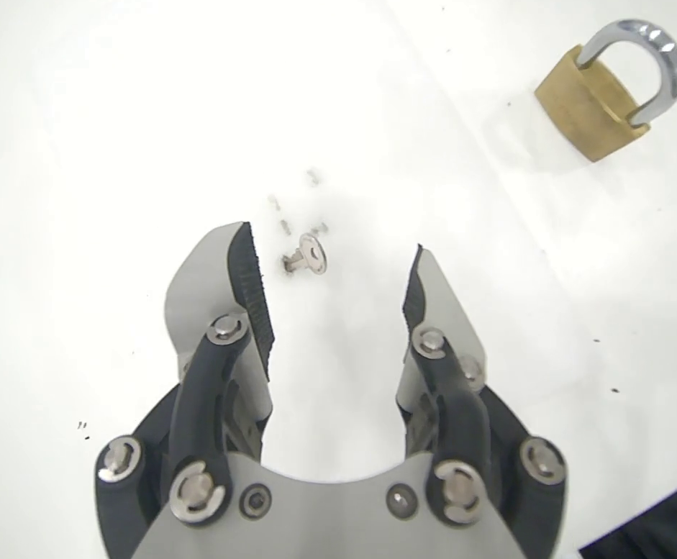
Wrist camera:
Prompt: At which pixel can you see a white table, and how far away, in inches?
Response: x=115, y=55, 7 inches

Prompt: Tell me how far it is between the spot at pixel x=296, y=222 and the spot at pixel x=541, y=232. Round it. Answer in a sentence.
Response: My estimate is 5 inches.

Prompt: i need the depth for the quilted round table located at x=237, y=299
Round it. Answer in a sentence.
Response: This photo doesn't show any quilted round table.

